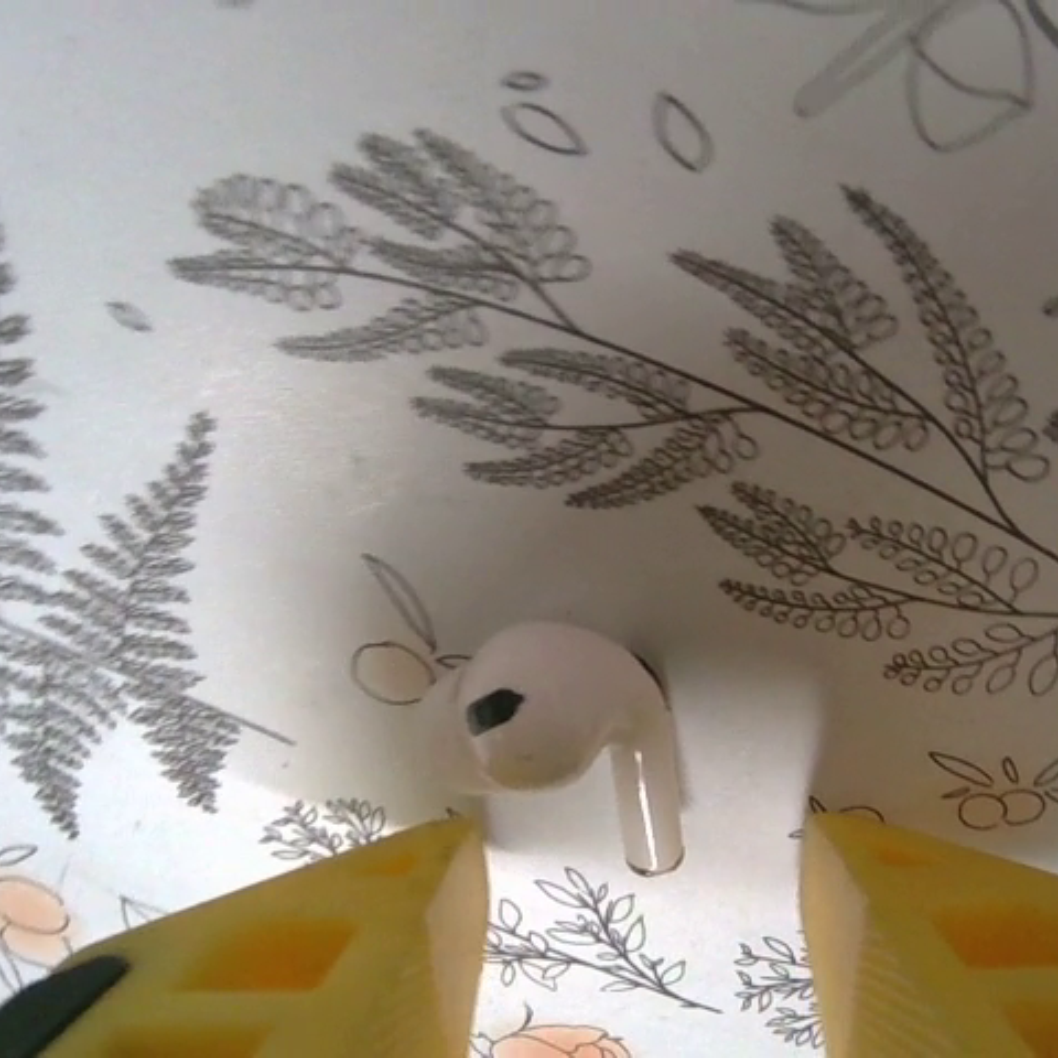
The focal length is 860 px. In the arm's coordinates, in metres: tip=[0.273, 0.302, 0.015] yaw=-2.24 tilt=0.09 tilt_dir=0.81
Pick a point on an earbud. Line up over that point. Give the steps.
Earbud: pixel (523, 717)
Spot straight below the gripper: (647, 836)
Error right in the picture ≈ -0.011 m
Error up in the picture ≈ 0.025 m
Picture right, in the arm's axes = (cos(yaw), sin(yaw)) = (cos(-2.24), sin(-2.24)) = (-0.620, -0.784)
Picture up, in the arm's axes = (-sin(yaw), cos(yaw)) = (0.784, -0.620)
Move = error right × picture right + error up × picture up = -0.011 × (-0.620, -0.784) + 0.025 × (0.784, -0.620) = (0.026, -0.007) m
New position = tip + move = (0.273, 0.302) + (0.026, -0.007) = (0.299, 0.295) m
Distance to move = √(0.026² + (-0.007)²) = 0.027 m
Lined up already (within 0.02 m)? 0.027 ≥ 0.02, so no
